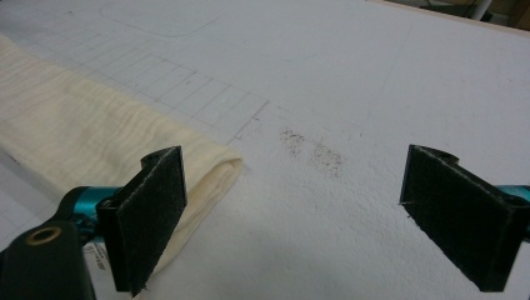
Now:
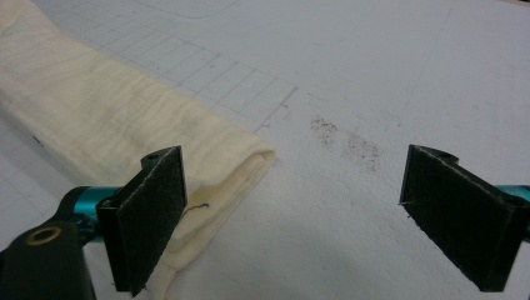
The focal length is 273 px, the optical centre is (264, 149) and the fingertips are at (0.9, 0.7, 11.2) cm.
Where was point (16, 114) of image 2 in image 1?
out of view
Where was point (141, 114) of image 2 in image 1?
[116, 134]
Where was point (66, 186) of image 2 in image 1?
[43, 202]
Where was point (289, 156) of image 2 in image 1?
[259, 166]
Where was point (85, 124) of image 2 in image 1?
[62, 144]
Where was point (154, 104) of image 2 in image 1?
[128, 123]
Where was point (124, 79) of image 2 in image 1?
[98, 98]
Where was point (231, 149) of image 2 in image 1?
[200, 159]
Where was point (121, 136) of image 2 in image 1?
[99, 156]
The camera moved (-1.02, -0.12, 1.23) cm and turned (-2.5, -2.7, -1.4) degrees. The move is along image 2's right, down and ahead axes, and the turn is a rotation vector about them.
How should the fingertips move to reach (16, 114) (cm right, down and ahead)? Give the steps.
Same point in image 1: out of view, so can't triangulate
Estimated depth ≈ 16.6 cm
Right of the camera = (x − centre x) × depth ÷ focal length = (16 − 264) × 16.6 ÷ 273 = -15.1 cm
Down from the camera = (y − centre y) × depth ÷ focal length = (114 − 149) × 16.6 ÷ 273 = -2.1 cm
Offset = (right, down, depth) − fingertips = (-15.1, -2.1, 16.6) − (0.9, 0.7, 11.2) = (-16.0, -2.8, 5.4) cm
Would closing now pinch that exact spot? no
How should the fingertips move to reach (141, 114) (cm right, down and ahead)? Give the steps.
Same point in image 1: (116, 134)
Lens distortion: small
Corrected for the turn = (116, 134) rotated by (2.5, 2.7, 1.4) degrees = (132, 119)
Shift in x = 132 − 141 = -9 px, too small to triangulate
Estimated depth ≈ 15.8 cm
Right of the camera = (x − centre x) × depth ÷ focal length = (141 − 264) × 15.8 ÷ 273 = -7.1 cm
Down from the camera = (y − centre y) × depth ÷ focal length = (114 − 149) × 15.8 ÷ 273 = -2.0 cm
Offset = (right, down, depth) − fingertips = (-7.1, -2.0, 15.8) − (0.9, 0.7, 11.2) = (-8.0, -2.7, 4.6) cm
Would closing now pinch that exact spot? no
